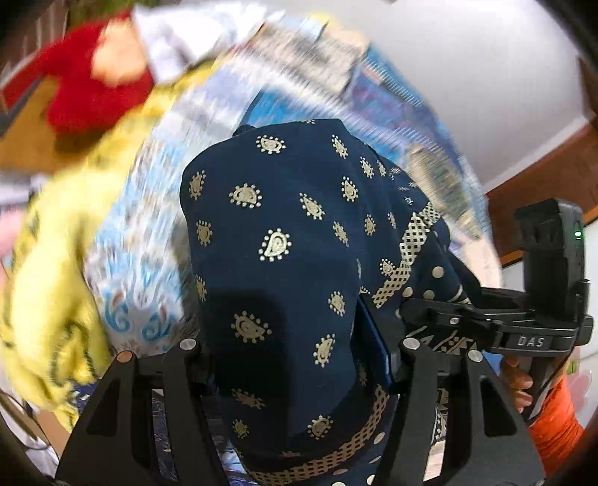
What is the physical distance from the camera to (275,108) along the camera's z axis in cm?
29.7

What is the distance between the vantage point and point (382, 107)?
49.0cm

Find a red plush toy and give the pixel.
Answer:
[86,94]

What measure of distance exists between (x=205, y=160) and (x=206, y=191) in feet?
0.050

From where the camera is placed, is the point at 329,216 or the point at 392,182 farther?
the point at 392,182

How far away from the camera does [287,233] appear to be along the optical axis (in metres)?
0.077

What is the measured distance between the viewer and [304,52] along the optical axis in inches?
15.12

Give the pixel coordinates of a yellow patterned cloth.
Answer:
(56, 299)

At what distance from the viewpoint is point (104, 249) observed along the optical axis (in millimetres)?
112

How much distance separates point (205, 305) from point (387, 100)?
0.657m

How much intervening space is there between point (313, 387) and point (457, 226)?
1.465ft

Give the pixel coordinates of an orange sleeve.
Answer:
(557, 419)

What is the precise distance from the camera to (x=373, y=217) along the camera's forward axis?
0.405 ft

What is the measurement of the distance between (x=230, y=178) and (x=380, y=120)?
457 mm

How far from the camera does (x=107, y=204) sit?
12.4cm

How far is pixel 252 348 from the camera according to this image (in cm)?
6.9

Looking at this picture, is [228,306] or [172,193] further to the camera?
[172,193]

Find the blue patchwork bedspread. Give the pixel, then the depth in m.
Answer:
[150, 262], 0.138 m

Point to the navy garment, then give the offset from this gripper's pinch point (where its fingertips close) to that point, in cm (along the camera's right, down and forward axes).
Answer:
(284, 262), offset (-0.5, -2.8, -5.6)

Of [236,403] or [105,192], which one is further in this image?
[105,192]

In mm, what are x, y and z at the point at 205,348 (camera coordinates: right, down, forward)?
(-36, 41, 75)

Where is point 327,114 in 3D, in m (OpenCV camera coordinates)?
(0.046, -0.212, 0.339)
